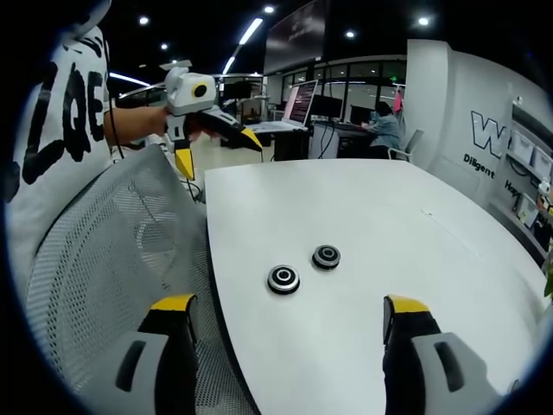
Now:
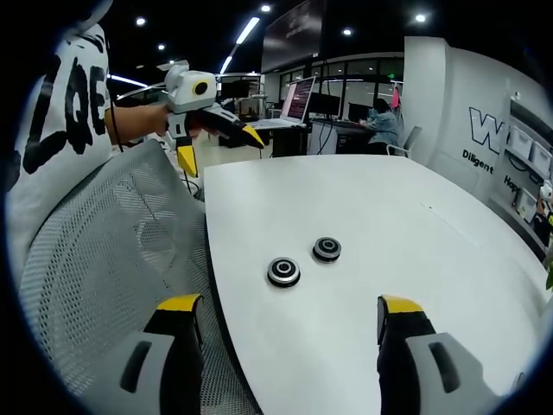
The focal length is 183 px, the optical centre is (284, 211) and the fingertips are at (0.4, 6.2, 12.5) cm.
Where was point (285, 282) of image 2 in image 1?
[285, 289]
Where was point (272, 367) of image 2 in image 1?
[271, 371]
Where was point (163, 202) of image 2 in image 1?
[163, 204]
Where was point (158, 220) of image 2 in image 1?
[158, 221]
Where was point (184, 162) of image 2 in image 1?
[182, 166]
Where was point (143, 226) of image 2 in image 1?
[144, 227]
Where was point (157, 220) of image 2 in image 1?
[158, 221]
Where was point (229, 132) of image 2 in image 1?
[228, 135]
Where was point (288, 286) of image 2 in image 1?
[288, 293]
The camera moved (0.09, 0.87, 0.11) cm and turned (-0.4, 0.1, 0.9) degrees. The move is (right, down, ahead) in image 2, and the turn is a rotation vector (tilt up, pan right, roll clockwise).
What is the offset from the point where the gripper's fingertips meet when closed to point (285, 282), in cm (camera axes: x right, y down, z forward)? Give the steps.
In image 1: (285, 289)
Lens distortion: small
Without the rotation = (285, 289) rotated by (0.4, -0.1, -0.9) degrees = (286, 287)
Parallax in y = 287 - 282 = 5 px, too small to triangulate
Depth ~ 21.7 cm
Right of the camera ~ 0.1 cm
Down from the camera ~ 8.9 cm
From the fingertips = (right, down, depth) - fingertips = (0.1, 8.9, 21.7) - (0.4, 6.2, 12.5) = (-0.3, 2.7, 9.2) cm
Would the fingertips close on that exact spot? no
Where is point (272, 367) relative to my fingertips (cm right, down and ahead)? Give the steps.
In image 1: (271, 371)
Lens distortion: too large to triangulate
Depth ~ 13.6 cm
Right of the camera ~ -1.2 cm
Down from the camera ~ 16.1 cm
From the fingertips = (right, down, depth) - fingertips = (-1.2, 16.1, 13.6) - (0.4, 6.2, 12.5) = (-1.6, 9.9, 1.1) cm
Would the fingertips close on that exact spot? no
